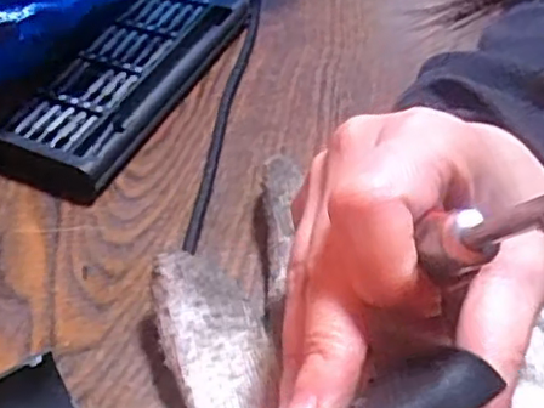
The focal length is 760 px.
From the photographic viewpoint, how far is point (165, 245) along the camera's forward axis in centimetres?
30.4

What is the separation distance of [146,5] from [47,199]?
0.457ft

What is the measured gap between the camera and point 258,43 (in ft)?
1.318

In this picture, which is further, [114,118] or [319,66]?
[319,66]

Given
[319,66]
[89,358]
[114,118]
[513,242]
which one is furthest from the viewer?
[319,66]

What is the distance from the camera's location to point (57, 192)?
12.55 inches

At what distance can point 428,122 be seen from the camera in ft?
0.678

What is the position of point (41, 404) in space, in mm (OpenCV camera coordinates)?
(-74, 65, 237)

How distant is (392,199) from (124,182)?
0.174 metres

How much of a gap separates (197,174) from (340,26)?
135 mm

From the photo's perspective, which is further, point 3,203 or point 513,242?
point 3,203

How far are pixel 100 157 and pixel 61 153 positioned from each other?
17mm

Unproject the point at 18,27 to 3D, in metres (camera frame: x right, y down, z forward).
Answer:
(-0.105, -0.074, 0.302)

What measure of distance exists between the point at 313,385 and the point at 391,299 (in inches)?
1.04

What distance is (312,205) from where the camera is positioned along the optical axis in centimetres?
22.3

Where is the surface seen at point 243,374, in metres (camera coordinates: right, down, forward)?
(-0.010, 0.054, 0.244)

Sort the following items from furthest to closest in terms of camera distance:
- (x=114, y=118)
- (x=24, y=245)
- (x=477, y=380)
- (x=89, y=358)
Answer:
(x=114, y=118) > (x=24, y=245) > (x=89, y=358) > (x=477, y=380)

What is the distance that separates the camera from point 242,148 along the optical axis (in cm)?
34.5

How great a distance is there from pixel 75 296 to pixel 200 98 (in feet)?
0.424

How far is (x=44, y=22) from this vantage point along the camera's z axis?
1.021ft

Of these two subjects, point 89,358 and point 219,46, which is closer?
point 89,358

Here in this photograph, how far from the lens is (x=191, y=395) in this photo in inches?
9.39

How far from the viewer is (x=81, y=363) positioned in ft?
0.861
